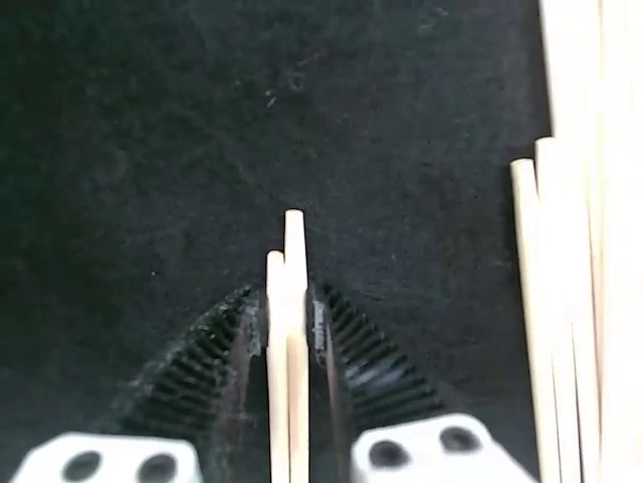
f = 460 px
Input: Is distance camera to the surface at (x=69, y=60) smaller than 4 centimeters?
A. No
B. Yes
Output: A. No
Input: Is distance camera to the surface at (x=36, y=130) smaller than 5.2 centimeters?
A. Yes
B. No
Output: B. No
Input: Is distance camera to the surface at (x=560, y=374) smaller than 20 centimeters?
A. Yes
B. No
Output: A. Yes
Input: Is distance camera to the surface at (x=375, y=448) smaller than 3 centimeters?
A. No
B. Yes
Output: A. No
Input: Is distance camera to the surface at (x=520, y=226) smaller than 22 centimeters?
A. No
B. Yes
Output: B. Yes
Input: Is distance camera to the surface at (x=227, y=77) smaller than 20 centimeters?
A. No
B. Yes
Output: B. Yes
